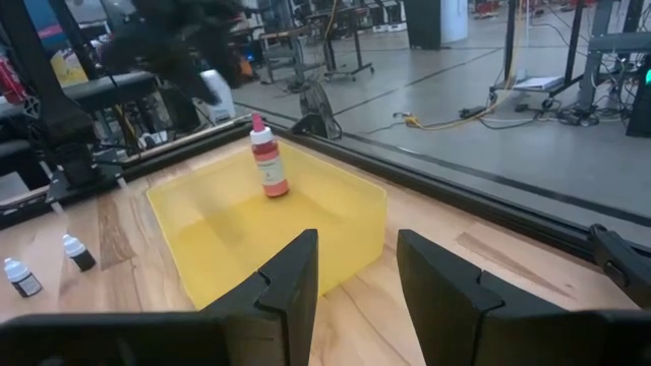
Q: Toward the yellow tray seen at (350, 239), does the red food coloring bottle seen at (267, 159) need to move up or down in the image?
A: Down
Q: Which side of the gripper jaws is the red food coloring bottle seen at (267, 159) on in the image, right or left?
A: Left
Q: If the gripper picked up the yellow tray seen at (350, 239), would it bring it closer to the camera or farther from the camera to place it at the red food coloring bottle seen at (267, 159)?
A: Farther
